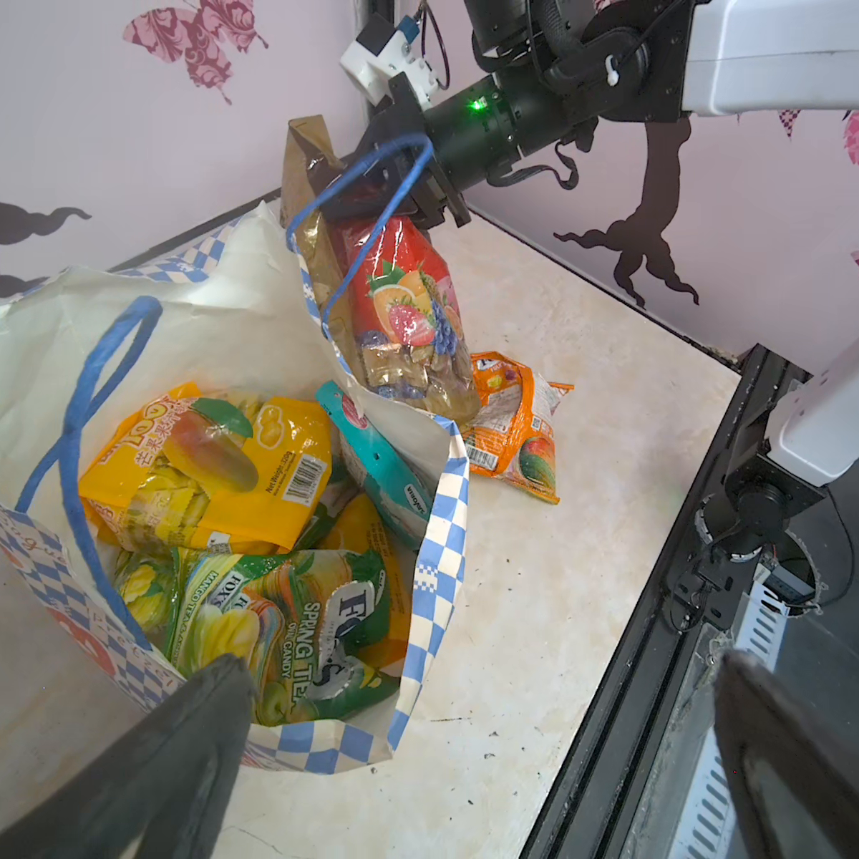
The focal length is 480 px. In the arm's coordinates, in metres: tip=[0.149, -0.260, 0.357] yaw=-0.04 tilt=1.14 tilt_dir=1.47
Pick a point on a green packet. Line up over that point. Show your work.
Green packet: at (294, 610)
Where the gripper would land: (413, 781)
Error right in the picture ≈ -0.091 m
Error up in the picture ≈ 0.086 m
Picture right, in the arm's axes = (cos(yaw), sin(yaw)) = (cos(-0.04), sin(-0.04)) = (0.999, -0.040)
Picture up, in the arm's axes = (-sin(yaw), cos(yaw)) = (0.040, 0.999)
Move = error right × picture right + error up × picture up = -0.091 × (0.999, -0.040) + 0.086 × (0.040, 0.999) = (-0.087, 0.090) m
Target = tip + move = (0.149, -0.260) + (-0.087, 0.090) = (0.062, -0.170) m
Length of the move = √((-0.087)² + 0.090²) = 0.125 m
Lined up already (within 0.02 m)? 0.125 ≥ 0.02, so no
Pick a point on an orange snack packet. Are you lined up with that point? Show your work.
Orange snack packet: at (509, 437)
Where the gripper would land: (413, 781)
Error right in the picture ≈ 0.074 m
Error up in the picture ≈ 0.249 m
Picture right, in the arm's axes = (cos(yaw), sin(yaw)) = (cos(-0.04), sin(-0.04)) = (0.999, -0.040)
Picture up, in the arm's axes = (-sin(yaw), cos(yaw)) = (0.040, 0.999)
Move = error right × picture right + error up × picture up = 0.074 × (0.999, -0.040) + 0.249 × (0.040, 0.999) = (0.084, 0.246) m
Target = tip + move = (0.149, -0.260) + (0.084, 0.246) = (0.233, -0.014) m
Length of the move = √(0.084² + 0.246²) = 0.260 m
Lined up (within 0.02 m)? 0.260 ≥ 0.02, so no
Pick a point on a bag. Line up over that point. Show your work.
Bag: at (218, 311)
Where the gripper would land: (413, 781)
Error right in the picture ≈ -0.165 m
Error up in the picture ≈ 0.255 m
Picture right, in the arm's axes = (cos(yaw), sin(yaw)) = (cos(-0.04), sin(-0.04)) = (0.999, -0.040)
Picture up, in the arm's axes = (-sin(yaw), cos(yaw)) = (0.040, 0.999)
Move = error right × picture right + error up × picture up = -0.165 × (0.999, -0.040) + 0.255 × (0.040, 0.999) = (-0.155, 0.261) m
Target = tip + move = (0.149, -0.260) + (-0.155, 0.261) = (-0.006, 0.001) m
Length of the move = √((-0.155)² + 0.261²) = 0.304 m
Lined up already (within 0.02 m)? 0.304 ≥ 0.02, so no
